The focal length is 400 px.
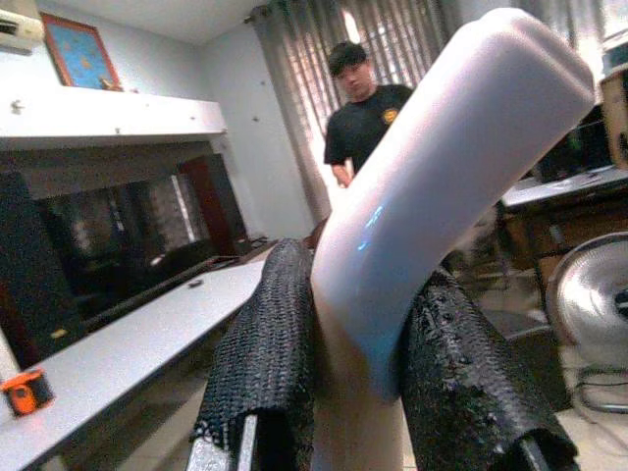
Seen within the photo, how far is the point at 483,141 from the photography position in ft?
0.213

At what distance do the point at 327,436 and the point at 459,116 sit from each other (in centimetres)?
6.6

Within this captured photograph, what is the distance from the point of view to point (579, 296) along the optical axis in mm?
1150

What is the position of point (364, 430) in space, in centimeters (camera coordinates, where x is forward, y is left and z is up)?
(8.0, -1.0, -4.0)

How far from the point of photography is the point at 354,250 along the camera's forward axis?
72 millimetres

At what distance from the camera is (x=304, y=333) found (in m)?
0.066

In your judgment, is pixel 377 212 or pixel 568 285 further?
pixel 568 285

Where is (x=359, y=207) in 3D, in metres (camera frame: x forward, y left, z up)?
(0.075, -0.009, 0.004)

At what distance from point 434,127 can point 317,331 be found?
44mm

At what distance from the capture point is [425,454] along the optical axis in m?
0.062

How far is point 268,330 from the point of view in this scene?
0.209 feet

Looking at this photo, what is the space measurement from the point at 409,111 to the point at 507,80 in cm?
1.6

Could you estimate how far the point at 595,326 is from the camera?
1.115 m

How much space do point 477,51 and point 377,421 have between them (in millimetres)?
71

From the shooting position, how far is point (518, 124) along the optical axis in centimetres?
6.5

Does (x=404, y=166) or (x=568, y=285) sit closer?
(x=404, y=166)

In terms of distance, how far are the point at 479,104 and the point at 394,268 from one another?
0.030 m

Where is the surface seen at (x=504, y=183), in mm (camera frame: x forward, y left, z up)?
(72, -35, 8)

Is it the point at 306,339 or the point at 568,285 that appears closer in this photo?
the point at 306,339

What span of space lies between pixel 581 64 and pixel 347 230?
0.049 metres

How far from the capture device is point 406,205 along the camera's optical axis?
6.8cm
